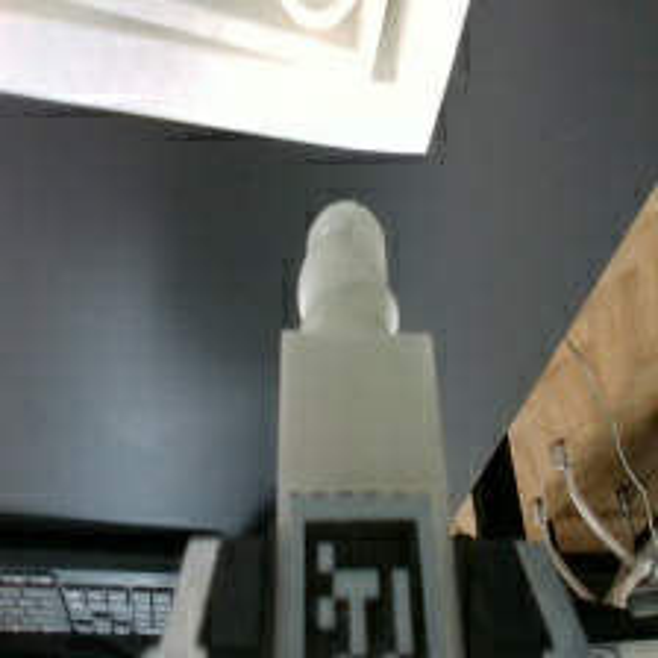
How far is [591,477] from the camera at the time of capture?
242.7 cm

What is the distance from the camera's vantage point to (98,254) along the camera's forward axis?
0.250 metres

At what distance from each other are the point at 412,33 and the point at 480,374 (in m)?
0.209

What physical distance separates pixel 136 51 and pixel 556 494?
2.635 metres

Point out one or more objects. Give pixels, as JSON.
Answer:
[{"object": "held leg", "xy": [356, 442]}]

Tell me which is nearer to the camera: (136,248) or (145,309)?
(136,248)

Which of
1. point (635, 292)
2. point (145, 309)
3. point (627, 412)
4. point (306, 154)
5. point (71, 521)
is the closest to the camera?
point (306, 154)

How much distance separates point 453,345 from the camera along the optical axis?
1.047 feet

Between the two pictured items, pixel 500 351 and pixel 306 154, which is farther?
pixel 500 351

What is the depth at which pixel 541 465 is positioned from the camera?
2309 mm

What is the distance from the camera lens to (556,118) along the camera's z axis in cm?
23.0

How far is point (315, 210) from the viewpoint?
24.6cm

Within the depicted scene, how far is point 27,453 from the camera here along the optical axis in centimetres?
34.2

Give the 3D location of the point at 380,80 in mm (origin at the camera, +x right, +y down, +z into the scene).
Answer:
(17, -51, 174)

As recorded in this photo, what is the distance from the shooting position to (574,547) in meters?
2.642

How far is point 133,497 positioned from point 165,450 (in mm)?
58

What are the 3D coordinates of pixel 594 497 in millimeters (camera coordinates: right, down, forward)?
(1432, 538, 2555)

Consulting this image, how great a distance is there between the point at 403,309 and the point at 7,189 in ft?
0.710
